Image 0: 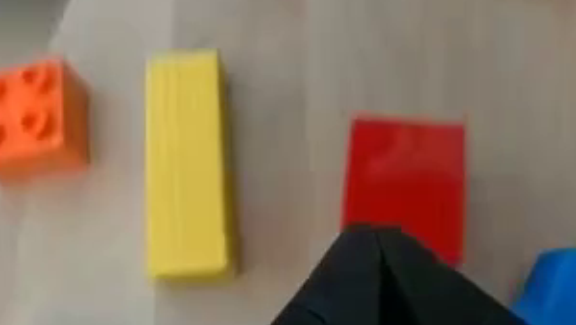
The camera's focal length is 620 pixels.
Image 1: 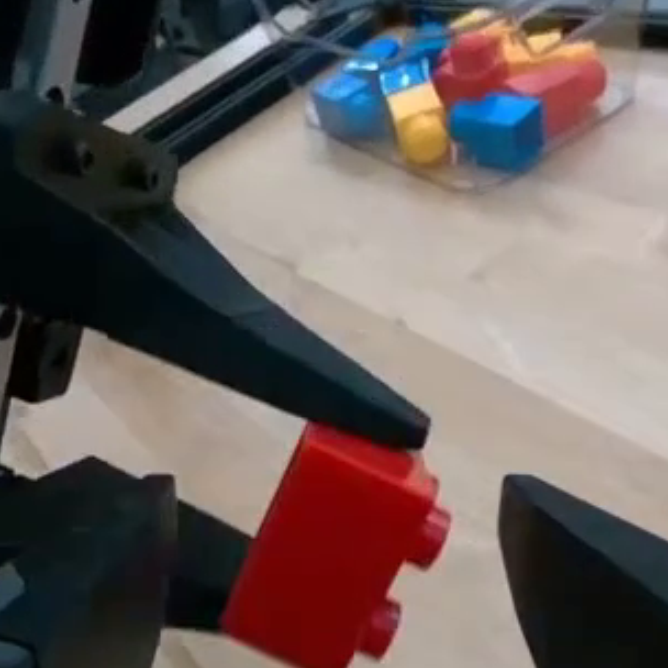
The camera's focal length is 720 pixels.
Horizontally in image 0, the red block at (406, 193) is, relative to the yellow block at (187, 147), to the right.
